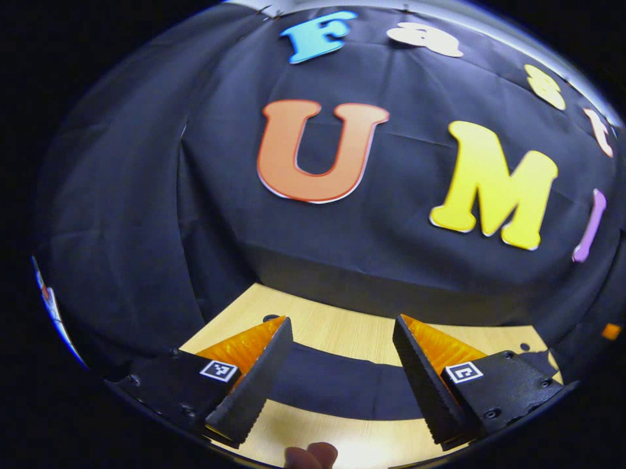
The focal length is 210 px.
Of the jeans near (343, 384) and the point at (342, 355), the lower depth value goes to the jeans near (343, 384).
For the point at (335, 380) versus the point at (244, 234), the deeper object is the point at (244, 234).
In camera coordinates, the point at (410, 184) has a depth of 21.9 cm.
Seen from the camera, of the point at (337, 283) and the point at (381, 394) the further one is the point at (337, 283).
